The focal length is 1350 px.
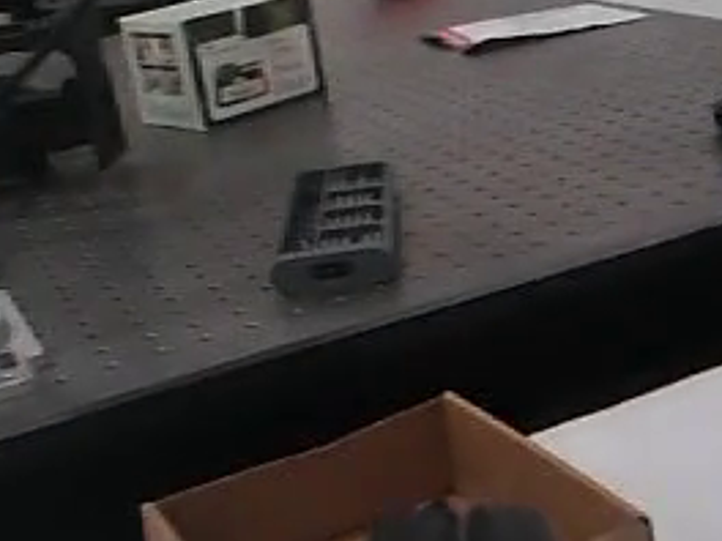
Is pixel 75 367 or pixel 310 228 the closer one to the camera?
pixel 75 367

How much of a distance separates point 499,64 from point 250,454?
2.083 feet

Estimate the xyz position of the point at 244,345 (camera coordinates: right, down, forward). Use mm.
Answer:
(-56, 36, 660)

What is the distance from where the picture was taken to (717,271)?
740 millimetres

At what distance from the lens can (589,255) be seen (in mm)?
712

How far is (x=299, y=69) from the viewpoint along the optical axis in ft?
3.801

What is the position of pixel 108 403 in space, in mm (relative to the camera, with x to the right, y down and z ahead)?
(-114, 60, 622)

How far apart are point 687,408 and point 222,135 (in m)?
0.533

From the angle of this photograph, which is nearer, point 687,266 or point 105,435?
point 105,435

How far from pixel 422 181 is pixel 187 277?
0.190 metres

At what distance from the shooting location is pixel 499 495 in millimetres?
567

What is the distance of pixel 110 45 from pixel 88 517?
740 mm

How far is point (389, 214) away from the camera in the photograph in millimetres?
761

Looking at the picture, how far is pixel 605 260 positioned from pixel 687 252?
53 mm

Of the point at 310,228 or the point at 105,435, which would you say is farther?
the point at 310,228

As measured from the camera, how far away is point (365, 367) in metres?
0.667

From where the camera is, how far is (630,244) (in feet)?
2.367

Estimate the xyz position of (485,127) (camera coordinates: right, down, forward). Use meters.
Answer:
(0.093, -0.107, 0.997)

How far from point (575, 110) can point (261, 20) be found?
285mm

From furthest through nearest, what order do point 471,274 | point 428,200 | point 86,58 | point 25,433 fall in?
1. point 86,58
2. point 428,200
3. point 471,274
4. point 25,433

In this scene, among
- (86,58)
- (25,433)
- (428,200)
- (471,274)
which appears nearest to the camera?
(25,433)

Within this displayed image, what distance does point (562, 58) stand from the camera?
1.186 m

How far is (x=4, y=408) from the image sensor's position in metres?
0.628
